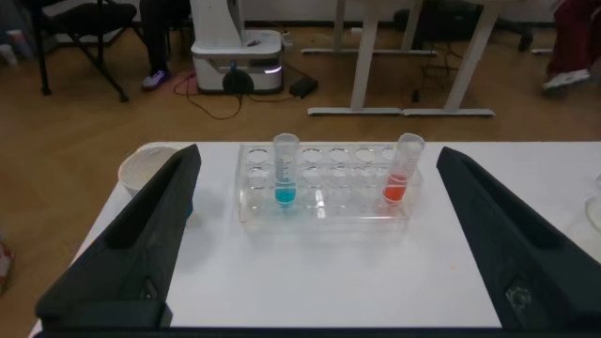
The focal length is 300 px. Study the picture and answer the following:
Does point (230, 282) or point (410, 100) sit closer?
point (230, 282)

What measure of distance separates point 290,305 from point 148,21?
85.64 inches

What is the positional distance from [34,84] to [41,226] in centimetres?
143.7

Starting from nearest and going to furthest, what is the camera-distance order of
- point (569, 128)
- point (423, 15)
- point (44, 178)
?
point (44, 178) < point (569, 128) < point (423, 15)

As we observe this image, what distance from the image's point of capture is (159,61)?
208.0cm

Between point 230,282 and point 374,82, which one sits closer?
point 230,282

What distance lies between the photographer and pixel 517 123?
187.6 centimetres

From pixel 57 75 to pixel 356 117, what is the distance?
2200 mm

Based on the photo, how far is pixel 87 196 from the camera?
4.504 ft

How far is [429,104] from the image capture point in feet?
6.584

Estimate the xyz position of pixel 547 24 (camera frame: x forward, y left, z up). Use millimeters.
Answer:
(3211, -2697, 1532)

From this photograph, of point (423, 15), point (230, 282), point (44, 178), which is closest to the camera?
point (230, 282)

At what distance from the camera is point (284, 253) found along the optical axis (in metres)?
0.379

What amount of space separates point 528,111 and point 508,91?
0.259 m

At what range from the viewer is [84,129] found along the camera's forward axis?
1.749 meters

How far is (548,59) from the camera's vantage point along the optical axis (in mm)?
2591

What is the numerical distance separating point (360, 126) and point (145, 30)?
1.542 metres

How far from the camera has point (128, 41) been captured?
8.915ft

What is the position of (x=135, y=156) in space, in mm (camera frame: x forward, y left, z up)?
(371, 196, 15)

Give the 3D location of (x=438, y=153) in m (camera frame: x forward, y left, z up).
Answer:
(0.527, -0.248, 0.026)

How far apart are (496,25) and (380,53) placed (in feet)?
3.896

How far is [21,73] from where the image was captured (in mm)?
2238

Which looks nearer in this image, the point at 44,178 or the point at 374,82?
the point at 44,178
